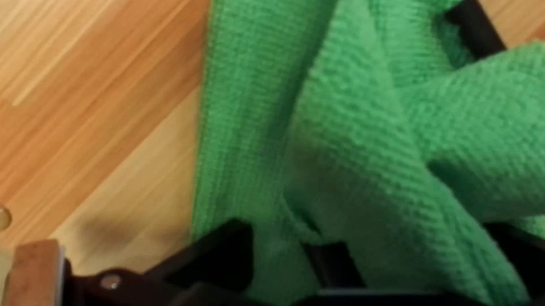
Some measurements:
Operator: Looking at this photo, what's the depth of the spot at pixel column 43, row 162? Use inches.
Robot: around 5 inches
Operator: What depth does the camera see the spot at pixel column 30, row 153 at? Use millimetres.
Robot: around 131 millimetres
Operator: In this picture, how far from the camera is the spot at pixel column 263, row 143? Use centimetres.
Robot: around 13 centimetres
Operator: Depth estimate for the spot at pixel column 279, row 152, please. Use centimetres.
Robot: around 12 centimetres
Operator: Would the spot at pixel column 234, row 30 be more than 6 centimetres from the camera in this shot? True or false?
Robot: true
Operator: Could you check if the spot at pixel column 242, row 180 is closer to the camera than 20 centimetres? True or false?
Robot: true
